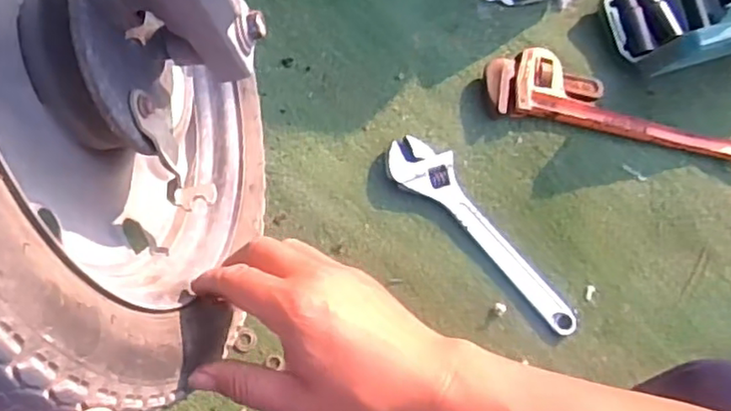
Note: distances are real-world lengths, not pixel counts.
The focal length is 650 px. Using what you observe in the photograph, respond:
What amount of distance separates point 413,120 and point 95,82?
19.48 inches

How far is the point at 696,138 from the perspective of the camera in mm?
877

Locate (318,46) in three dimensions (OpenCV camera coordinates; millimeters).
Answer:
(-59, -185, 786)

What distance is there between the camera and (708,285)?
835 millimetres

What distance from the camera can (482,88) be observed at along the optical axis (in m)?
0.81

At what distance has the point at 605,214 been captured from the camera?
81.4cm

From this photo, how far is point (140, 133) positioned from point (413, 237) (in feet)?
1.41

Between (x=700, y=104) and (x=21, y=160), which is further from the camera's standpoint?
(x=700, y=104)

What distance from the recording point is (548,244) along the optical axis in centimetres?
78.5

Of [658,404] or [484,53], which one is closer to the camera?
[658,404]

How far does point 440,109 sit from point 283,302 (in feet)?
1.64

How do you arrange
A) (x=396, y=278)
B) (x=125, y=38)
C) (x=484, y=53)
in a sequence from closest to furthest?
1. (x=125, y=38)
2. (x=396, y=278)
3. (x=484, y=53)

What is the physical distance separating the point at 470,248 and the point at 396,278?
0.09m

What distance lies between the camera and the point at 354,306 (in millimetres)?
358

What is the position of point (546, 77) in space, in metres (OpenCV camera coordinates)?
(0.208, -0.148, 0.816)

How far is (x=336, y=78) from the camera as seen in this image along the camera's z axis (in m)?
0.78

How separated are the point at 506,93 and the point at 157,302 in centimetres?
54.7

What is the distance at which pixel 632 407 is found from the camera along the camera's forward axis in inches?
13.34

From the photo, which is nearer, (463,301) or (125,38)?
(125,38)

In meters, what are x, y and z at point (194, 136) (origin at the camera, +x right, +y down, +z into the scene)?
(-0.143, -0.057, 0.528)

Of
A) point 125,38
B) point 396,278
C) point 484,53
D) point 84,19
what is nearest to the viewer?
point 84,19

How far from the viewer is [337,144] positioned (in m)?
0.76

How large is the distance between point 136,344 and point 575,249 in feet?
1.94
